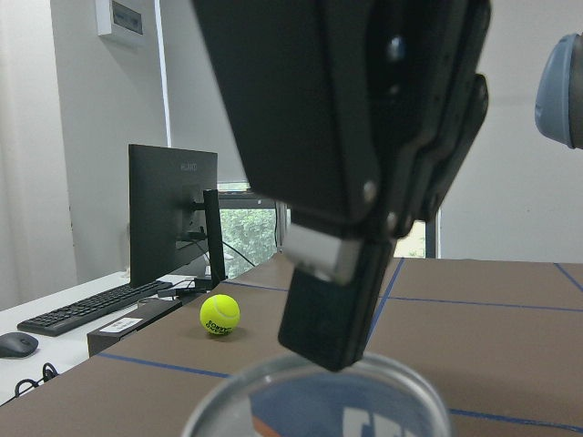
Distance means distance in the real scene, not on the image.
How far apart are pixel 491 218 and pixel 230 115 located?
2331mm

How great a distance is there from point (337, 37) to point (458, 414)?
495 mm

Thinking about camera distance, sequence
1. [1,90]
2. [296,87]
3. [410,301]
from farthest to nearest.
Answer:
[1,90] > [410,301] > [296,87]

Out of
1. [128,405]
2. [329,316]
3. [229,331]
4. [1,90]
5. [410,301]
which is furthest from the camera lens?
[1,90]

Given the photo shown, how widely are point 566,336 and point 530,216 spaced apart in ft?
5.472

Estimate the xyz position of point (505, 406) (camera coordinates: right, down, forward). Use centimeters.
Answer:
(25.0, 21.8, 49.4)

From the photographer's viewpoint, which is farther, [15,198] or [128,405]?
[15,198]

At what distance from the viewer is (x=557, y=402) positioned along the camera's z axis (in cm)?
49.6

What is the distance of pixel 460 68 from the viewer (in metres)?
0.160

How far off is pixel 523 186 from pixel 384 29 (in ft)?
7.584

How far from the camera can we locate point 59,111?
2.056 m

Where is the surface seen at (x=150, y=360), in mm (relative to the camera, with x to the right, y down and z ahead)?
(-215, 214, 647)

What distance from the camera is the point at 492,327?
728mm

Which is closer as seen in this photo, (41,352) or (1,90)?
(41,352)

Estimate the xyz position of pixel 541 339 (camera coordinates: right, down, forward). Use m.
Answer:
(0.398, 0.189, 0.672)

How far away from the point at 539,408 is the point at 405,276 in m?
0.583

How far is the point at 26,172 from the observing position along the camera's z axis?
7.092 ft

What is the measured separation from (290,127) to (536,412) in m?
0.515

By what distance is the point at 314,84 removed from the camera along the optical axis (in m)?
0.114

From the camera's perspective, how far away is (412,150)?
0.516 feet

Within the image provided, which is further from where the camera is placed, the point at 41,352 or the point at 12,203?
the point at 12,203

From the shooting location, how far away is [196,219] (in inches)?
47.93

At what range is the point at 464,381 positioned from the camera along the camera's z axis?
55.5cm
